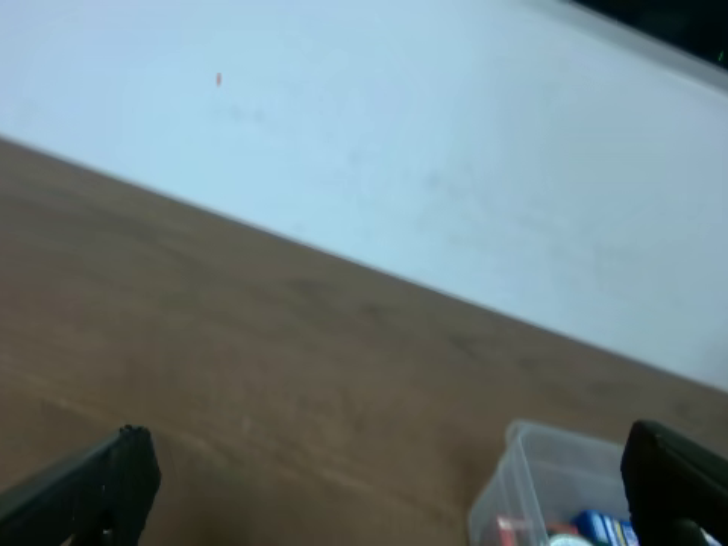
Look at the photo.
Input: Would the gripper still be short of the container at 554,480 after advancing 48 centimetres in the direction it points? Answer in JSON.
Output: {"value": false}
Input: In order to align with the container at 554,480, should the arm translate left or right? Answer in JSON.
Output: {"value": "right"}
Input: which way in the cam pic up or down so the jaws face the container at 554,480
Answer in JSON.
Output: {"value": "down"}
